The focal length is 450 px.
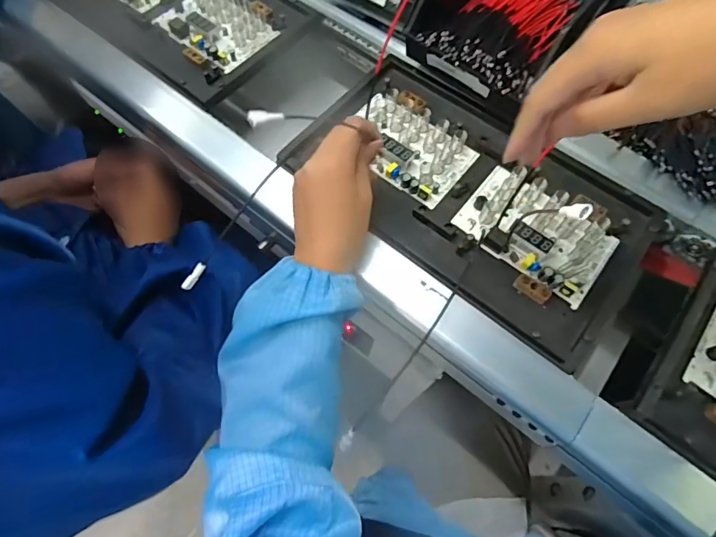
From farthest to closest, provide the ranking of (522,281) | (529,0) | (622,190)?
1. (529,0)
2. (622,190)
3. (522,281)

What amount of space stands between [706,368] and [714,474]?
0.08m

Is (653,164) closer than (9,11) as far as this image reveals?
Yes

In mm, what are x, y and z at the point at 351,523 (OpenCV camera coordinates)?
(-5, 188, 340)

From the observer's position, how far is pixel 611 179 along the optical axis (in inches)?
18.43

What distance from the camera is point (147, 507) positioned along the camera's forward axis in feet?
3.57

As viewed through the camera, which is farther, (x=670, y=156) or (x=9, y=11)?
(x=9, y=11)

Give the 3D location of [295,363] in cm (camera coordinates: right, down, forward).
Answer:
(-4.8, 7.1, 34.1)

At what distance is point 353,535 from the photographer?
0.34 m

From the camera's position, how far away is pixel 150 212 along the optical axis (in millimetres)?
560

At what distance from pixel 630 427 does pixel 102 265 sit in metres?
0.57

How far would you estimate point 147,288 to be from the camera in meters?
0.48

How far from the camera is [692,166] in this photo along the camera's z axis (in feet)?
1.46

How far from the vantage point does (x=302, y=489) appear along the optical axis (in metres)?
0.32

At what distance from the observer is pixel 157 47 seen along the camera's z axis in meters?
0.52

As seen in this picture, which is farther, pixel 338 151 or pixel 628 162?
pixel 628 162

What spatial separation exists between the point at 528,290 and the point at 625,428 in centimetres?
13.0

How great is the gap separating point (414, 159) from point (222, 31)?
291 mm

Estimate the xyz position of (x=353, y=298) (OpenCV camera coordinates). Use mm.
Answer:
(-4, 23, 352)

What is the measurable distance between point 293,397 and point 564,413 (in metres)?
0.22

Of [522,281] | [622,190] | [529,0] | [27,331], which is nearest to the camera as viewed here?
[27,331]

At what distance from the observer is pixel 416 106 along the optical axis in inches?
19.06

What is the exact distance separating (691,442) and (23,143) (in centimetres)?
95.4
